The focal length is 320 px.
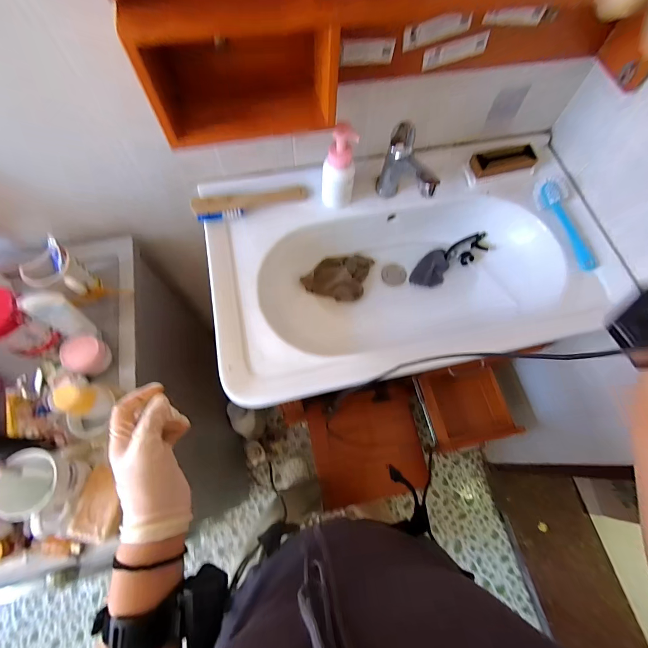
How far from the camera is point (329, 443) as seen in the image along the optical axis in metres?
0.976

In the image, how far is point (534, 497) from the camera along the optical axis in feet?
3.822

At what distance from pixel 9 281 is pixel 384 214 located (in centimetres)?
81.6

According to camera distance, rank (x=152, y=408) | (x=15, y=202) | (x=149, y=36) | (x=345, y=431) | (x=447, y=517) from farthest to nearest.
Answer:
(x=447, y=517) > (x=345, y=431) > (x=15, y=202) > (x=149, y=36) > (x=152, y=408)

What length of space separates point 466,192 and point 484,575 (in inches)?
49.75

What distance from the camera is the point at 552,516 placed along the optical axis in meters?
1.130

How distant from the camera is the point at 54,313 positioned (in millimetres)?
525

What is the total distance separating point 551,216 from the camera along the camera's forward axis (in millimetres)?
673

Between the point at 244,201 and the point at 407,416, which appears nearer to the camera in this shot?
the point at 244,201

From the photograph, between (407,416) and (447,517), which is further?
(447,517)

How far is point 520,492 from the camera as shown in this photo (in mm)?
1177

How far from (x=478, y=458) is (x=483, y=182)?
1035 millimetres

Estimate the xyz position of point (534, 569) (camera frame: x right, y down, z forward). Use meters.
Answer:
(0.743, 0.868, 1.074)

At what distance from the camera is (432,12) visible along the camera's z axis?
0.490 meters

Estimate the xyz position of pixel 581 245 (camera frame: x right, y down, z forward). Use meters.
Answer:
(0.521, -0.157, 0.647)

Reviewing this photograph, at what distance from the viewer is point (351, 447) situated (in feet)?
3.232

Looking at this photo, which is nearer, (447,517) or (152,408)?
(152,408)

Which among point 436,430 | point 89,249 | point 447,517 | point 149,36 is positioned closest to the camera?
point 149,36

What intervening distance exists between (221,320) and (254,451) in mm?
639

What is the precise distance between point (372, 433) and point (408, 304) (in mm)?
462

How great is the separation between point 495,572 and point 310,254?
4.169ft

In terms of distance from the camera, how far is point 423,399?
93.0 cm

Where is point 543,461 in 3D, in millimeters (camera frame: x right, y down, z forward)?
(654, 412, 920)
